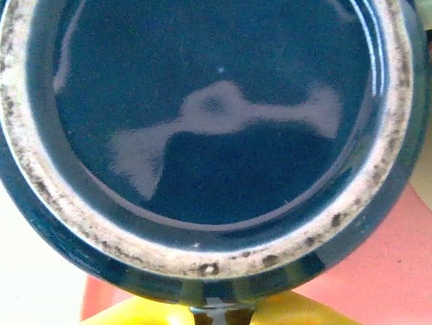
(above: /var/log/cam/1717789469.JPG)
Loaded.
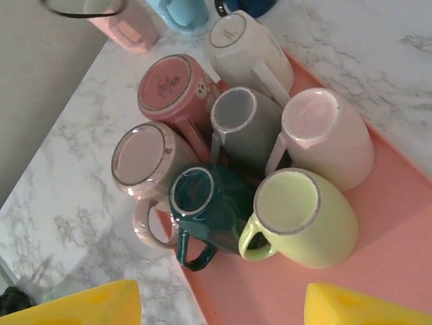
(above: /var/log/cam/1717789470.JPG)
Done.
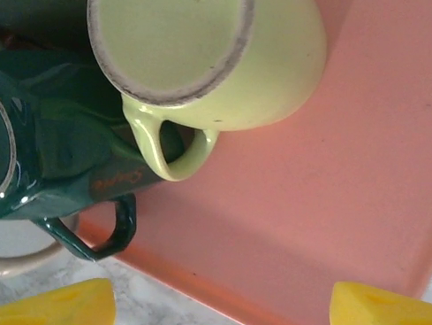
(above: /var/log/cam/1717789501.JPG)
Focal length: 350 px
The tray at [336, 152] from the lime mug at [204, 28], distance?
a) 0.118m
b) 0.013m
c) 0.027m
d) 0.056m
a
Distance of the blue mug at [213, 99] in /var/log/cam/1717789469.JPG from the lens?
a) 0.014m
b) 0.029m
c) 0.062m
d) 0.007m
c
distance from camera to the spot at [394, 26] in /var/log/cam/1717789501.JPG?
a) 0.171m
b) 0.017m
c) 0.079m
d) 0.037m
a
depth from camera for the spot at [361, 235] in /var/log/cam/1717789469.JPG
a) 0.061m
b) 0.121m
a
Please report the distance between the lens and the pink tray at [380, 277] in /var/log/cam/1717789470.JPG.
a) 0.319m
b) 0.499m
a
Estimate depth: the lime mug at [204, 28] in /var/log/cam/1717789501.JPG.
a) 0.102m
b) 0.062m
a
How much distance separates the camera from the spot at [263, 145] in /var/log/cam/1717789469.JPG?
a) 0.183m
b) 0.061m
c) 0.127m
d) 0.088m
b
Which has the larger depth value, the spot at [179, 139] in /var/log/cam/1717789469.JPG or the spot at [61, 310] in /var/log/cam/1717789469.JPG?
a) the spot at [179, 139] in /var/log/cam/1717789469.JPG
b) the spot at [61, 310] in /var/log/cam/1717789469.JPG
b
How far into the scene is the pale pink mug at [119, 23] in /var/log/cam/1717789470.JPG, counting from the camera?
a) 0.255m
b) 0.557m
b
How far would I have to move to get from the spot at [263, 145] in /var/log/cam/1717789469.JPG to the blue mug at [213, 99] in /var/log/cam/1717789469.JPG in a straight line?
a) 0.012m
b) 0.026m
a
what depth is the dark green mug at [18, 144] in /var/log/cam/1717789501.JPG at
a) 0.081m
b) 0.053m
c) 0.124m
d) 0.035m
c
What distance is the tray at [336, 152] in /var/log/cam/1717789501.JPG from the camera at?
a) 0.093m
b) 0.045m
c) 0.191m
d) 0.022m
c
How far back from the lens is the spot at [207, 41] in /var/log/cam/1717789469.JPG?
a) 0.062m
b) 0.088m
a
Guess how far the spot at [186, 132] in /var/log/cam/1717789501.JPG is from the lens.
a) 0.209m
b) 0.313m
a
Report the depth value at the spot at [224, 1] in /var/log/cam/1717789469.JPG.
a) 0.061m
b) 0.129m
a
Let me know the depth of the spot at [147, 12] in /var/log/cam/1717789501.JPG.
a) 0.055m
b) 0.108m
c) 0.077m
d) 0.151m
b
